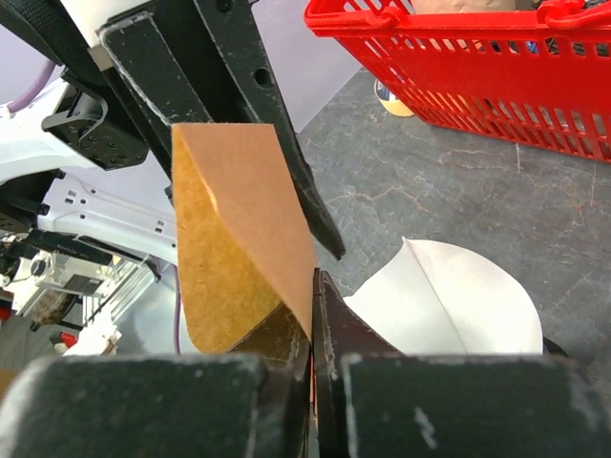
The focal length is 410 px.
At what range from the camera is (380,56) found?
1.503 ft

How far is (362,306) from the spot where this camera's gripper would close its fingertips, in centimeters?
11.5

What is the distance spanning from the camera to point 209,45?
0.574ft

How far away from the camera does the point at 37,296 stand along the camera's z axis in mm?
1233

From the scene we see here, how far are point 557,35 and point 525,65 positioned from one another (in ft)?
0.240

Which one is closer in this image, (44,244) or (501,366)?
(501,366)

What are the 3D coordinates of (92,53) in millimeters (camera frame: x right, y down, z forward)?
(-89, -74, 174)

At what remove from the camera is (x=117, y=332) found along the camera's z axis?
917 mm

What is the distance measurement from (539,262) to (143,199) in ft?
2.351

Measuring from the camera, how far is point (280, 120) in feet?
0.569

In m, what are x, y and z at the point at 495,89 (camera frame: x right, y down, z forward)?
(0.183, -0.135, 0.391)

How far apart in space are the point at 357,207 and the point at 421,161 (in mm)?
115

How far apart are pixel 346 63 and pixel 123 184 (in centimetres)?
49.2

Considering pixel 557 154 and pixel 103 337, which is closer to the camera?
pixel 557 154

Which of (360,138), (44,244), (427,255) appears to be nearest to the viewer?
(427,255)

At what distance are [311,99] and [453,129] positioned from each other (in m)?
0.337

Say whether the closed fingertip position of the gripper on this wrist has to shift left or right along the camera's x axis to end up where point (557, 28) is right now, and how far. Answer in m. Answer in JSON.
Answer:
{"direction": "right", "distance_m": 0.153}

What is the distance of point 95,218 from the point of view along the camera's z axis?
49.0 cm

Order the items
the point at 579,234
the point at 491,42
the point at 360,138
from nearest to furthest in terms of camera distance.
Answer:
the point at 491,42 → the point at 579,234 → the point at 360,138

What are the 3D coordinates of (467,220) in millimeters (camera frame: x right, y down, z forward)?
(198, -10, 497)

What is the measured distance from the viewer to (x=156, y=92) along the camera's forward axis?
165 mm

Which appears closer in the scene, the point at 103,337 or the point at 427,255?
the point at 427,255

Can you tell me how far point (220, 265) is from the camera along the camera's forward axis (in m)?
0.095

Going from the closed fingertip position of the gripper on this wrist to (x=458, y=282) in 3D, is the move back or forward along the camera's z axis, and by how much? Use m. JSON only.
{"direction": "forward", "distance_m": 0.093}

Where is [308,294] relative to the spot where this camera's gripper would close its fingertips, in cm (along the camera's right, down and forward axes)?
(-0.2, 0.0, -3.7)

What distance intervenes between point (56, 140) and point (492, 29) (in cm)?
33.4

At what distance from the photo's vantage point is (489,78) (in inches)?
14.92
